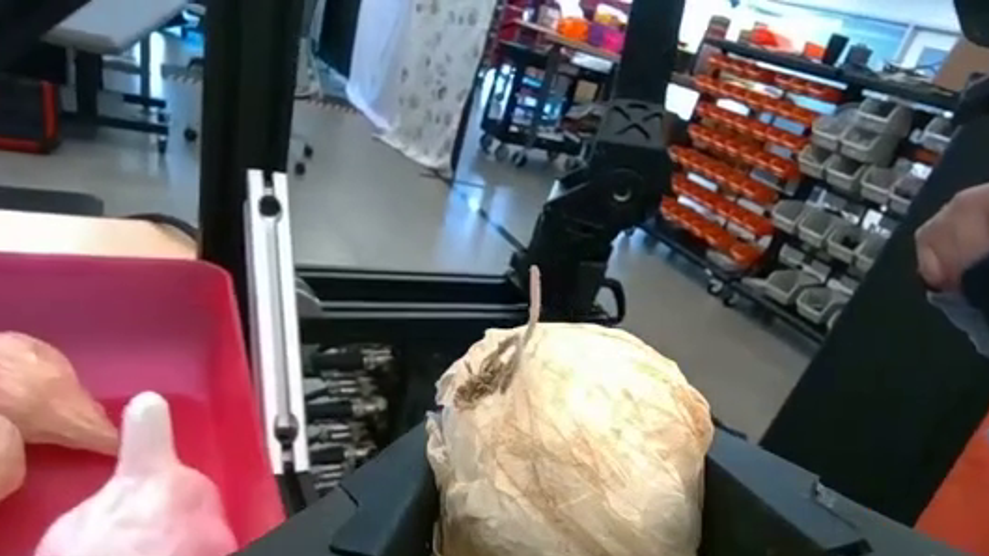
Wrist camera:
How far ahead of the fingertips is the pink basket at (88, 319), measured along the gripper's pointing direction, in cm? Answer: 16 centimeters ahead.
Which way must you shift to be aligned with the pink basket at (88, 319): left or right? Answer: My answer: left.
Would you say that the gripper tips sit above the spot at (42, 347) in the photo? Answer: No.
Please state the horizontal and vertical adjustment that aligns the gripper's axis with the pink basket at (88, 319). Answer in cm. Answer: The gripper should go 20 centimeters to the left and 3 centimeters down.
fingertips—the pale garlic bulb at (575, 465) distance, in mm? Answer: 30 millimeters away.
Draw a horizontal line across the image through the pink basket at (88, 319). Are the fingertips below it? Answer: Yes.
